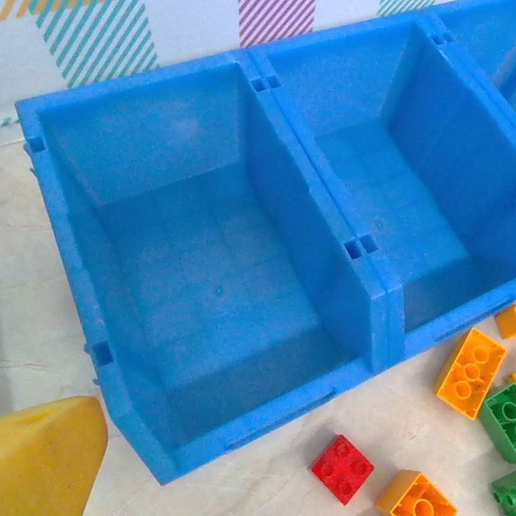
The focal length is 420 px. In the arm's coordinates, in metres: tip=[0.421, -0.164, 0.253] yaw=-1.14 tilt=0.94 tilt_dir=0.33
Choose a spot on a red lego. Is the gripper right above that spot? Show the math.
Red lego: pixel (343, 468)
Where the gripper would land: (268, 458)
Gap right in the image ≈ 0.049 m
Gap up in the image ≈ -0.006 m
Image right, in the arm's axes = (cos(yaw), sin(yaw)) = (cos(-1.14), sin(-1.14)) = (0.418, -0.909)
Image up, in the arm's axes = (-sin(yaw), cos(yaw)) = (0.909, 0.418)
Move = gap right · image right + gap up · image up = 0.049 · (0.418, -0.909) + (-0.006) · (0.909, 0.418) = (0.015, -0.047) m
New position = tip + move = (0.421, -0.164) + (0.015, -0.047) = (0.436, -0.211) m
Distance to move = √(0.015² + (-0.047)²) = 0.049 m
Lined up (within 0.02 m)? 0.049 ≥ 0.02, so no
